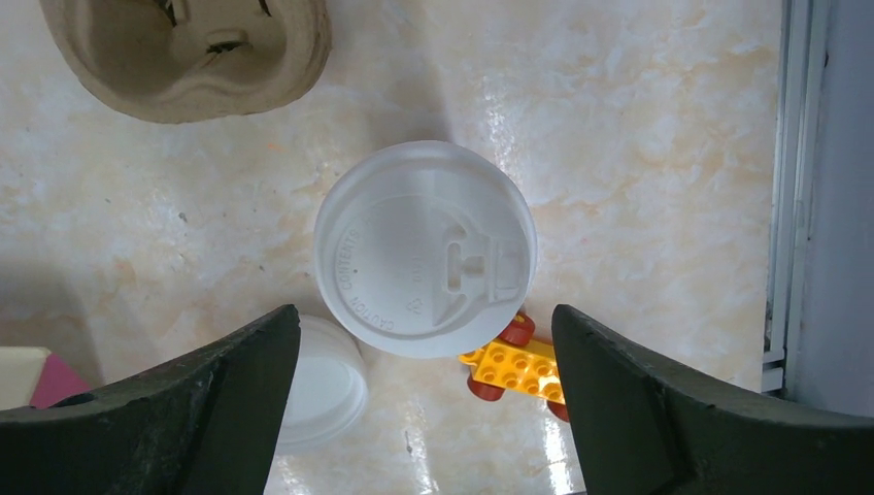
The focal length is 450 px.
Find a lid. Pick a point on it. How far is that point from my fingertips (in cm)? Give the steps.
Where the fingertips would meet: pixel (425, 312), depth ≈ 14.9 cm
Lid: pixel (426, 239), depth ≈ 16.5 cm
Ahead = object depth - fingertip depth = 16.5 - 14.9 = 1.6 cm
Right of the fingertips ≈ 0.0 cm
Down from the fingertips ≈ -2.4 cm
Distance = √(ahead² + right² + down²) = √(1.6² + 0.0² + (-2.4)²) = 2.9 cm
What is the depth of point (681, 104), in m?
0.27
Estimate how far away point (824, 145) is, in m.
0.28
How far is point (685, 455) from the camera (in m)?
0.07
